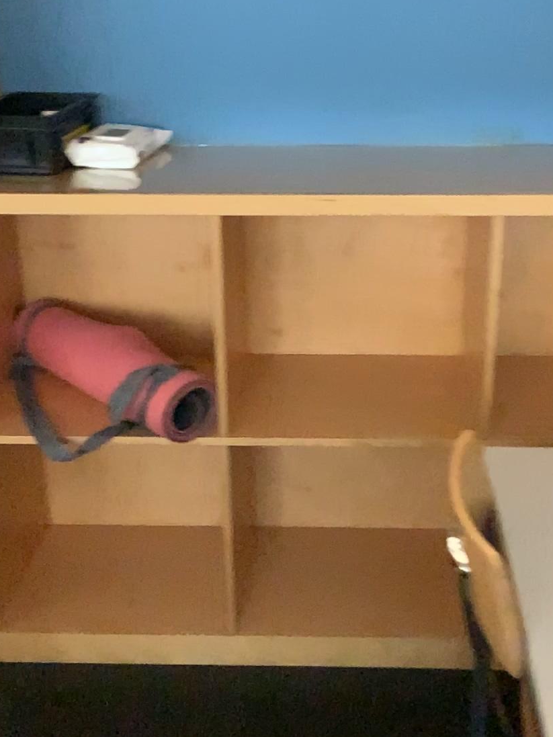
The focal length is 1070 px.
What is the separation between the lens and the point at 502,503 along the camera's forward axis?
1621mm

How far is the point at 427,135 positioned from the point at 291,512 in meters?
1.02

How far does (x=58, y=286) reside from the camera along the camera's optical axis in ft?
8.39

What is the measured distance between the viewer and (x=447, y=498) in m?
2.69

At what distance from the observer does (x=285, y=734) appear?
2.22 metres

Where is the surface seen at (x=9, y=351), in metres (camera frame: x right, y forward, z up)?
(-0.59, 2.41, 0.04)

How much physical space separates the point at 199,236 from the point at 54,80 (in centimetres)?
47

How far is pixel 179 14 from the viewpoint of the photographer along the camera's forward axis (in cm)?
229

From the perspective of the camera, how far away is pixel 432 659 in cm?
236

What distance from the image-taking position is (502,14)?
2244 mm

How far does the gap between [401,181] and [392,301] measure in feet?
1.43

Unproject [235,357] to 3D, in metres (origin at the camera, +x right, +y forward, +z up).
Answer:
(-0.09, 2.40, 0.03)

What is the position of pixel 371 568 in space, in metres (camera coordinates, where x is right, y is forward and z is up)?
(0.23, 2.61, -0.48)

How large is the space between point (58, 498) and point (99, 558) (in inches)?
8.8

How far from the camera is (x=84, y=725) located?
226cm

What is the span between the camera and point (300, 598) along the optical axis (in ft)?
8.30
